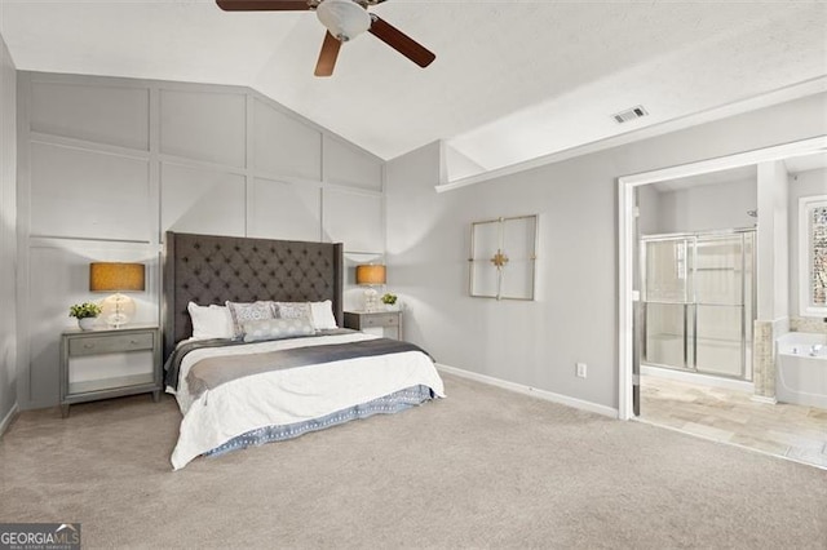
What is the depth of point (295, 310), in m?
4.35
